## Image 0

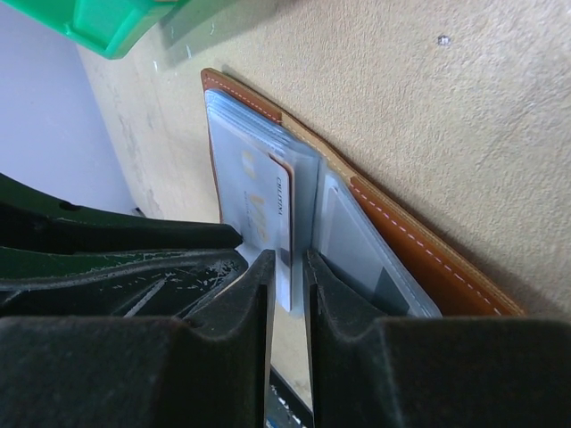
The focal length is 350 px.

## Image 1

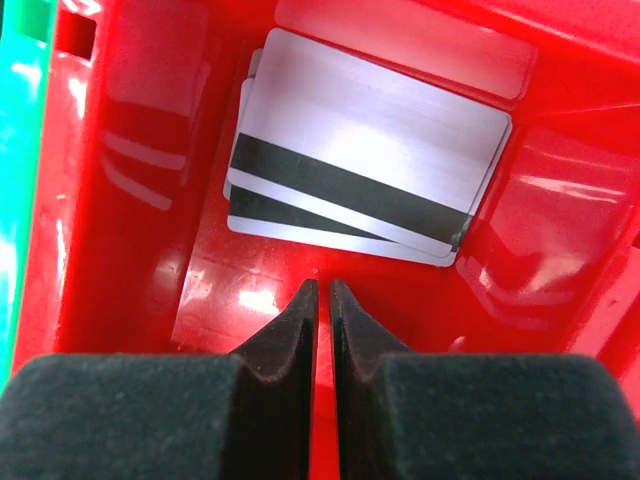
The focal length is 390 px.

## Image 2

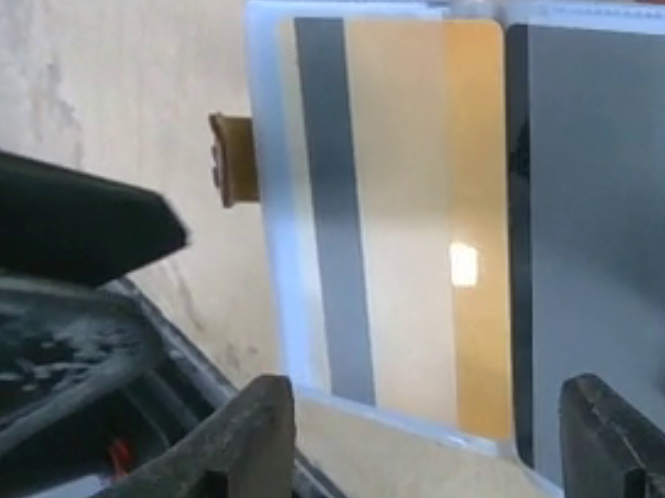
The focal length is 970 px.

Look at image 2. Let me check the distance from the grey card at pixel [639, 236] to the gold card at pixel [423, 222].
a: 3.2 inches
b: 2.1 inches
b
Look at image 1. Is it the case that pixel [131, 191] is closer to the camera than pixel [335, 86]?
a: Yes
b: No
a
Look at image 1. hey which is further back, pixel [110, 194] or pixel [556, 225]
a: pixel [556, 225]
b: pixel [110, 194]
a
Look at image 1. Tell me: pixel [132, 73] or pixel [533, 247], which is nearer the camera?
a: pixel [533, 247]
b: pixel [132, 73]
b
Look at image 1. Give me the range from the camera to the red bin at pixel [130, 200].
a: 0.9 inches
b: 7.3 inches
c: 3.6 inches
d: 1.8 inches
c
